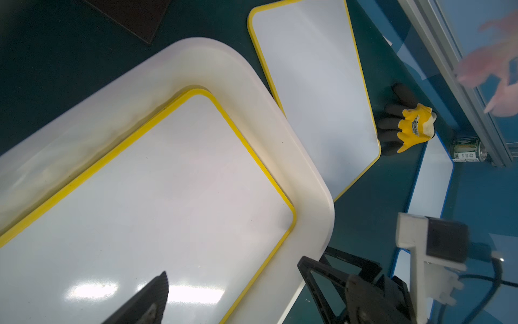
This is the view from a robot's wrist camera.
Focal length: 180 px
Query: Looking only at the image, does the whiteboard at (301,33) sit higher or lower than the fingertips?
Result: higher
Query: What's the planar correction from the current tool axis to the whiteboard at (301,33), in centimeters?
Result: 6.9 to the right, 13.9 up
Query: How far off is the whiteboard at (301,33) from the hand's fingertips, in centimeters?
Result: 31.3
